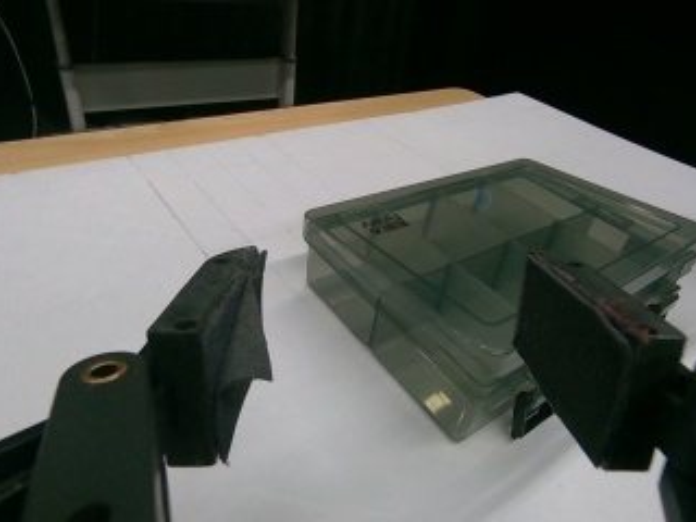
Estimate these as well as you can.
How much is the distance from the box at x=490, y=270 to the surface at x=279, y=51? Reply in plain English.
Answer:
As the crow flies, the box at x=490, y=270 to the surface at x=279, y=51 is 65.0 inches.
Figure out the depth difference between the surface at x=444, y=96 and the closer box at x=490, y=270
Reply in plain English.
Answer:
The extra depth of the surface at x=444, y=96 over the box at x=490, y=270 is 15.1 inches.
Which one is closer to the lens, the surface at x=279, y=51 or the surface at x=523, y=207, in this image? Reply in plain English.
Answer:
Looking at the surface at x=279, y=51 and the surface at x=523, y=207, what sits nearer the lens is the surface at x=523, y=207.
